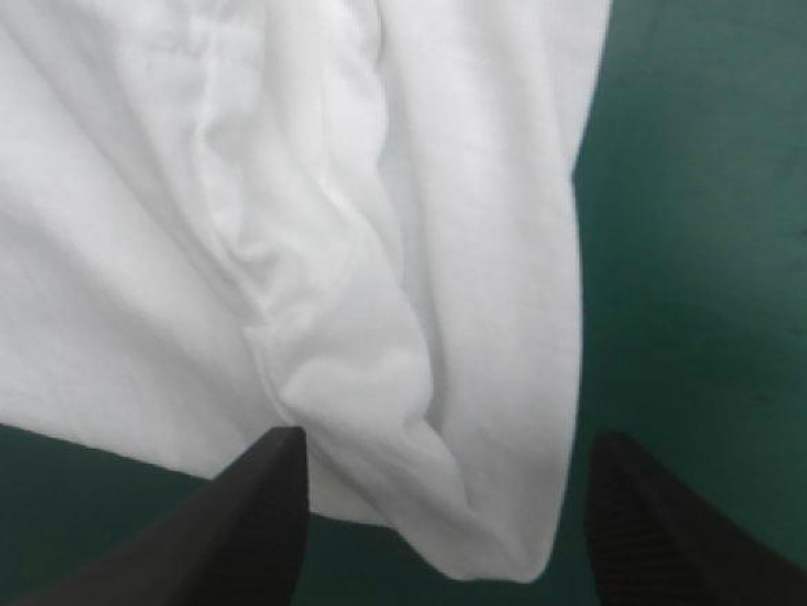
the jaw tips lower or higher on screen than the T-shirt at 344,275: Lower.
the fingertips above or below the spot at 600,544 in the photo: Above.
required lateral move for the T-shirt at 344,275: Left.
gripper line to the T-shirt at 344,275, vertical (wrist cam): Up by 3.2 cm.
